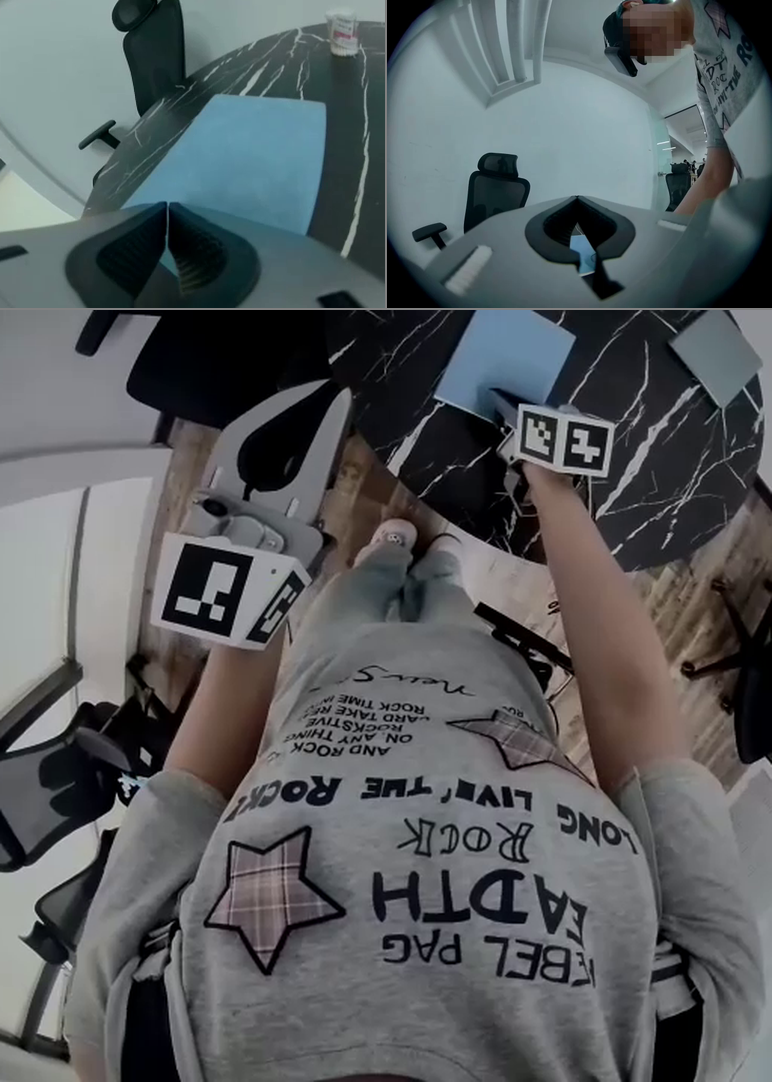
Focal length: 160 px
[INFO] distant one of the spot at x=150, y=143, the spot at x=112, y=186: spot at x=150, y=143
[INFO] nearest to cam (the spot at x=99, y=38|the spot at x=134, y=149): spot at x=134, y=149
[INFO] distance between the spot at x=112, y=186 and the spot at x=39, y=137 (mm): 814
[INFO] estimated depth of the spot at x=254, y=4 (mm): 370
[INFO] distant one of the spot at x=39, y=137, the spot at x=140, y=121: spot at x=39, y=137
